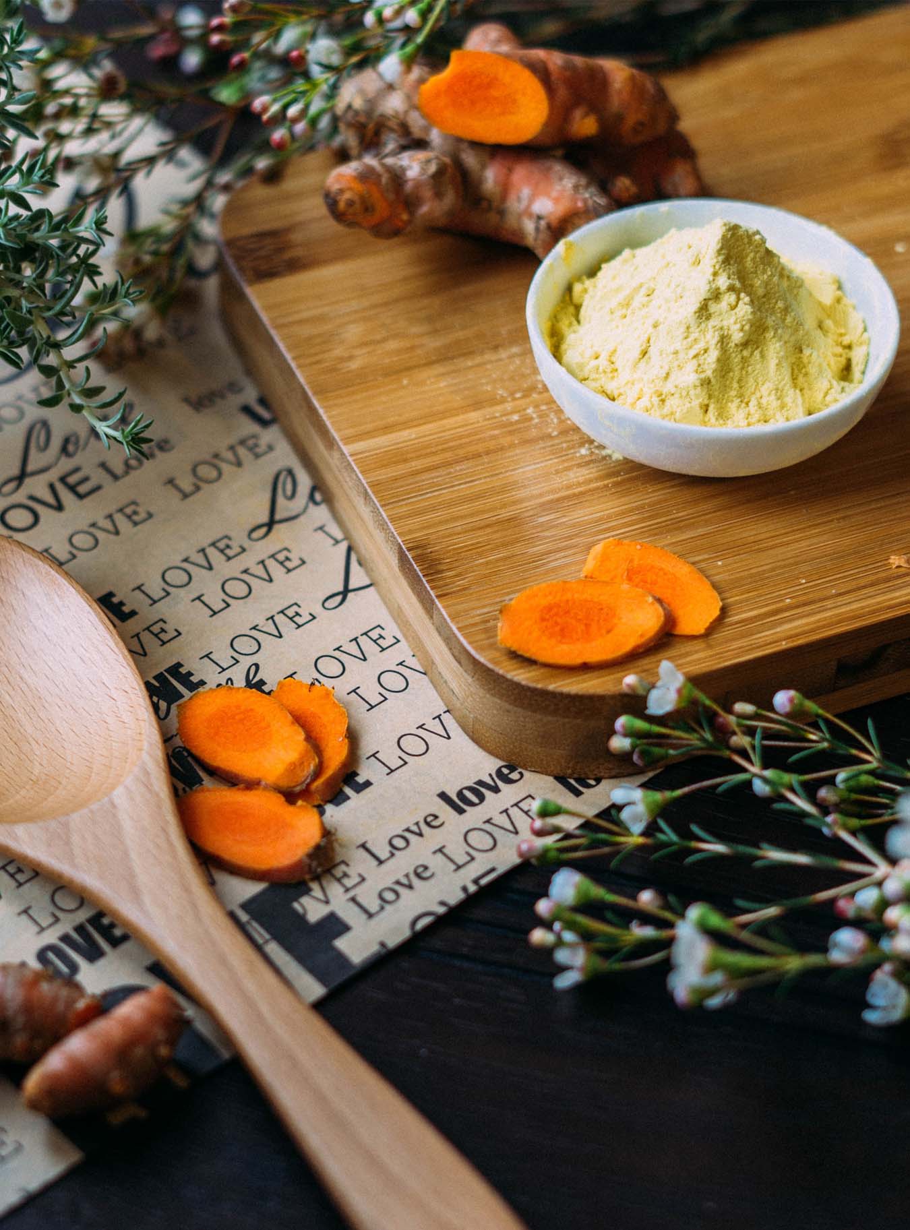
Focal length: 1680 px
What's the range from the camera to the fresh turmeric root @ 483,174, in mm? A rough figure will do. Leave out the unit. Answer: 448
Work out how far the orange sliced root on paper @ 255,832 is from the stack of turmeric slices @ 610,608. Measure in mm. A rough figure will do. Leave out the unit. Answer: 92
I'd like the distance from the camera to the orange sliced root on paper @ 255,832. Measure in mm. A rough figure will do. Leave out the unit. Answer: 364
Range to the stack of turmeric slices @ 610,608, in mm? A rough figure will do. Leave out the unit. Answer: 373
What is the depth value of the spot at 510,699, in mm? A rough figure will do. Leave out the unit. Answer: 369
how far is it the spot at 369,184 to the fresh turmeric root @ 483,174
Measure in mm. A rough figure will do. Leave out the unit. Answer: 36
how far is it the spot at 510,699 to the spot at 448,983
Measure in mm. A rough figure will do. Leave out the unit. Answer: 63
